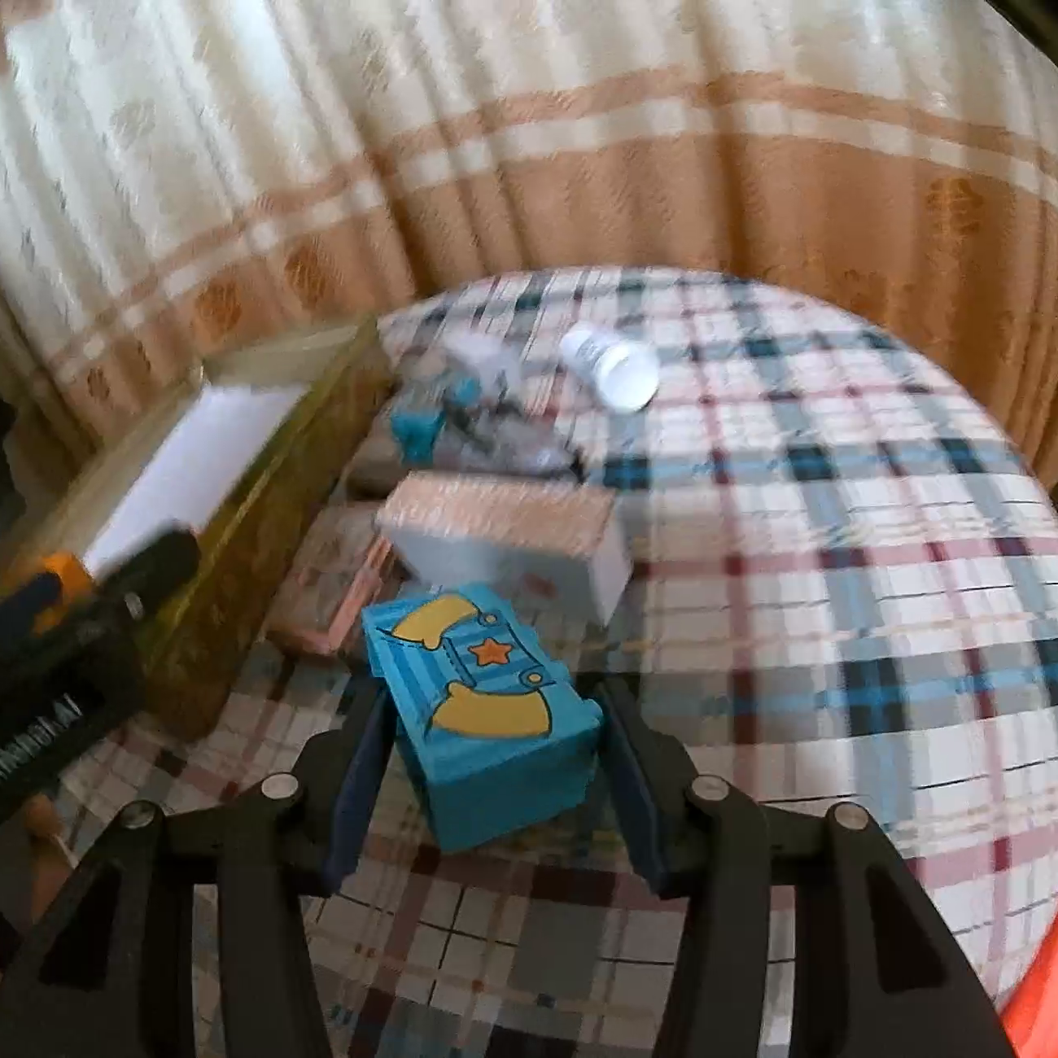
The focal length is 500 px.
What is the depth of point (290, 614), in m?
0.184
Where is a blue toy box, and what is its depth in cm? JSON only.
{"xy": [496, 729], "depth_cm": 9.8}
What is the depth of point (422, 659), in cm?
11.6
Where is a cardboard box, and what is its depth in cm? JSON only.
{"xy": [546, 541], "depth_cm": 13.9}
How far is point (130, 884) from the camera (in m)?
0.046
